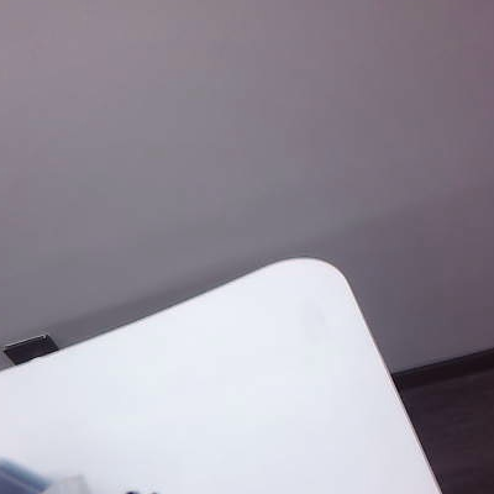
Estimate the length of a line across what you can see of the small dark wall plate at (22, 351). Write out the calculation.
True size: about 9.0 cm
Edges: (8, 356), (54, 341)
Size in the image = sqrt((54 - 8)^2 + (356 - 341)^2) = 48 px
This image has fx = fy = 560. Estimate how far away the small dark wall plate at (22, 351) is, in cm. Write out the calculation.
Distance = focal length * true size / size in the image = 560 * 9.0 / 48 = 105.0 cm
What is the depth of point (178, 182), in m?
0.768
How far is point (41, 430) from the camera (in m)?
0.458
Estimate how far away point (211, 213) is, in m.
0.806
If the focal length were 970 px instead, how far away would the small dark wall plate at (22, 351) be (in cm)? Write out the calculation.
Distance = focal length * true size / size in the image = 970 * 9.0 / 48 = 181.9 cm
